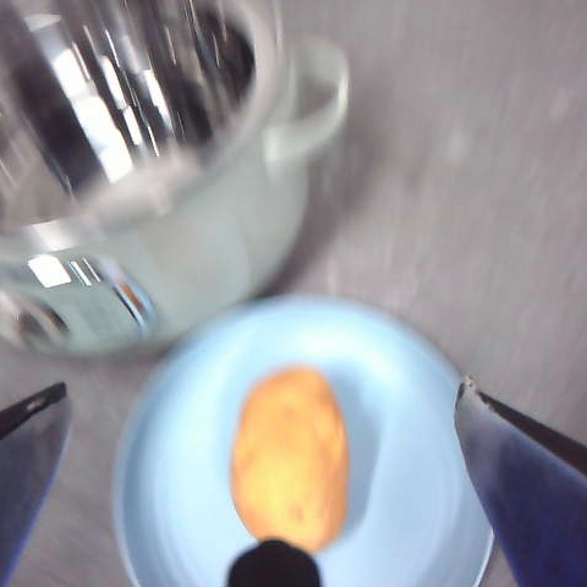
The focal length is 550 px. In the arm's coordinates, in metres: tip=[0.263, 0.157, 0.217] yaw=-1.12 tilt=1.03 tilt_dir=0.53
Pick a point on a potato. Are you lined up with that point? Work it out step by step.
Potato: at (289, 467)
Spot straight below the gripper: (302, 552)
Error right in the picture ≈ -0.004 m
Error up in the picture ≈ 0.032 m
Picture right, in the arm's axes = (cos(yaw), sin(yaw)) = (cos(-1.12), sin(-1.12)) = (0.436, -0.900)
Picture up, in the arm's axes = (-sin(yaw), cos(yaw)) = (0.900, 0.436)
Move = error right * picture right + error up * picture up = -0.004 * (0.436, -0.900) + 0.032 * (0.900, 0.436) = (0.027, 0.018) m
Goal = tip + move = (0.263, 0.157) + (0.027, 0.018) = (0.290, 0.175) m
Distance to move = sqrt(0.027^2 + 0.018^2) = 0.032 m
Lined up (within 0.02 m)? 0.032 >= 0.02, so no
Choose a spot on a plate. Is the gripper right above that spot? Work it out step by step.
Plate: at (417, 528)
Spot straight below the gripper: (302, 552)
Error right in the picture ≈ 0.059 m
Error up in the picture ≈ 0.018 m
Picture right, in the arm's axes = (cos(yaw), sin(yaw)) = (cos(-1.12), sin(-1.12)) = (0.436, -0.900)
Picture up, in the arm's axes = (-sin(yaw), cos(yaw)) = (0.900, 0.436)
Move = error right * picture right + error up * picture up = 0.059 * (0.436, -0.900) + 0.018 * (0.900, 0.436) = (0.042, -0.045) m
Goal = tip + move = (0.263, 0.157) + (0.042, -0.045) = (0.305, 0.112) m
Distance to move = sqrt(0.042^2 + (-0.045)^2) = 0.062 m
Lined up (within 0.02 m)? 0.062 >= 0.02, so no
